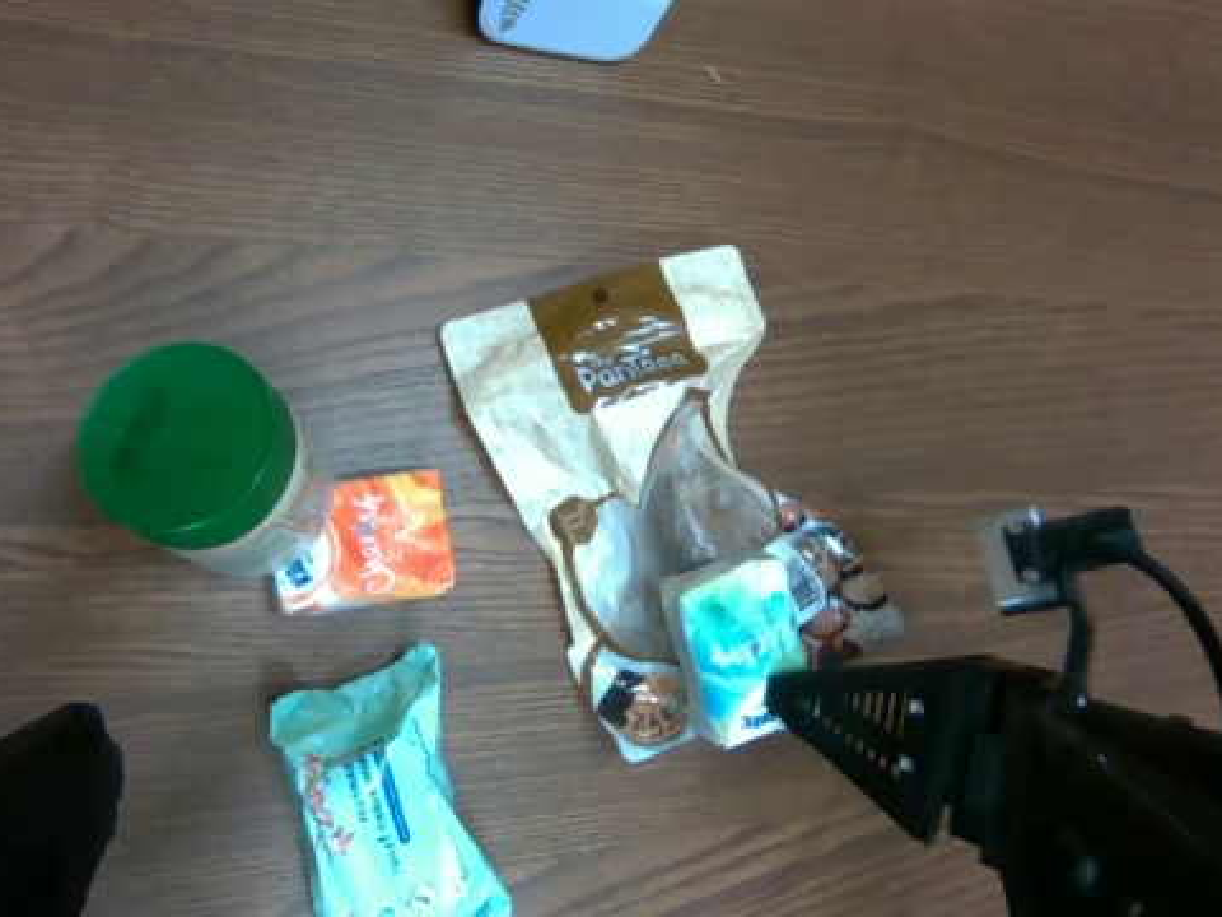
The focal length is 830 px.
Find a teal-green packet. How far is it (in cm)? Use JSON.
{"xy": [395, 857], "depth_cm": 33.4}
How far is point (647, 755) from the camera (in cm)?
37.4
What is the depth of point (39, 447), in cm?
33.2
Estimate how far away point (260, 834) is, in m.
0.343
